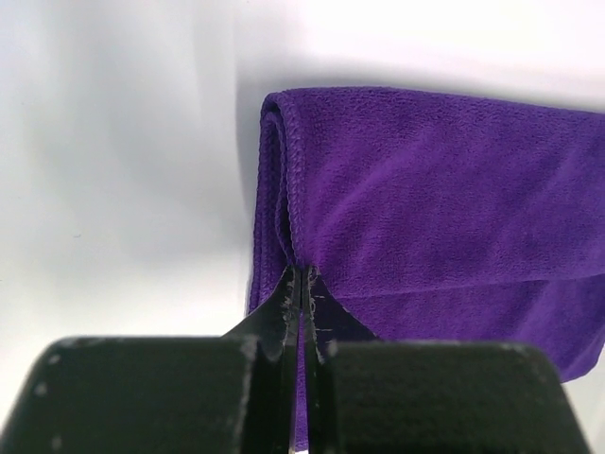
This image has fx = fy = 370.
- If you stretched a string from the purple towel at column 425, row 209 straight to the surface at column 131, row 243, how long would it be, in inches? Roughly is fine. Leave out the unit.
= 5
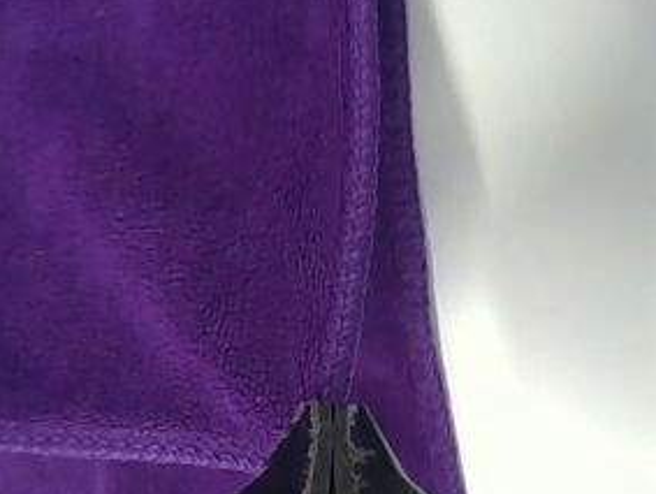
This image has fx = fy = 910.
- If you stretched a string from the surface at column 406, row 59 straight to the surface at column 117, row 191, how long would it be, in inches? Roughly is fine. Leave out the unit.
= 3
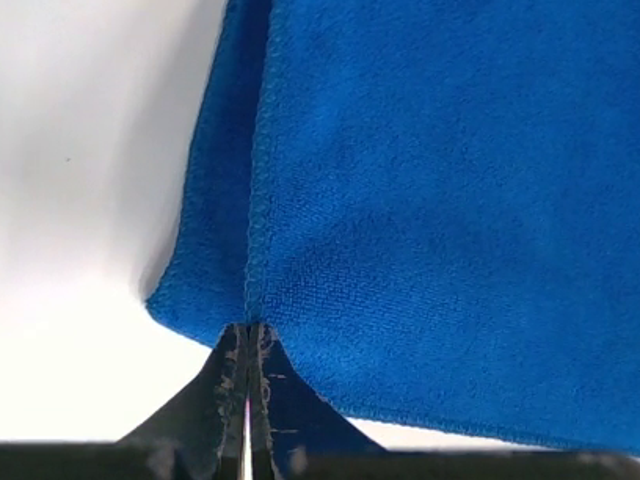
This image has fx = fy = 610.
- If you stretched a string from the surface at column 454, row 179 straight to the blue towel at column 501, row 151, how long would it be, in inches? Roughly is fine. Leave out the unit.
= 1
